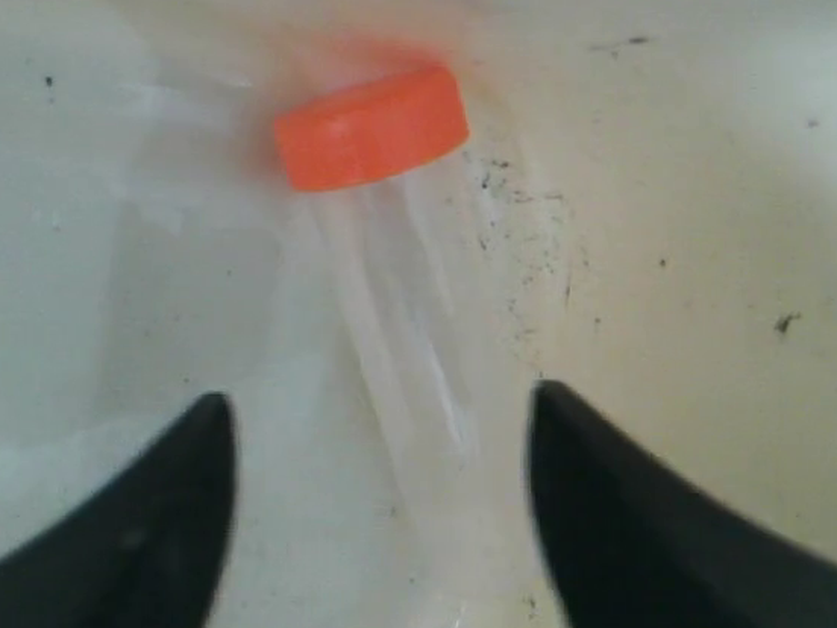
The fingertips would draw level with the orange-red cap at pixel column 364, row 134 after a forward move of 0.9 in.
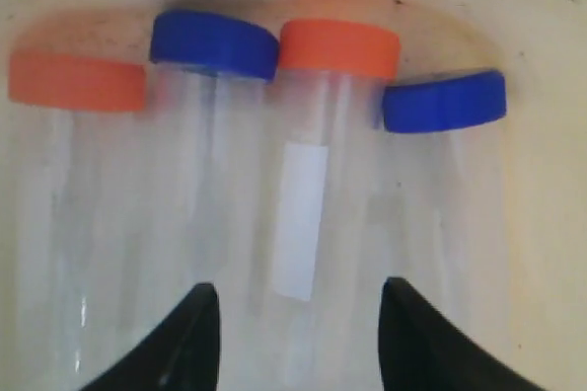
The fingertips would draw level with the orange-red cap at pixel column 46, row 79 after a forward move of 1.2 in.
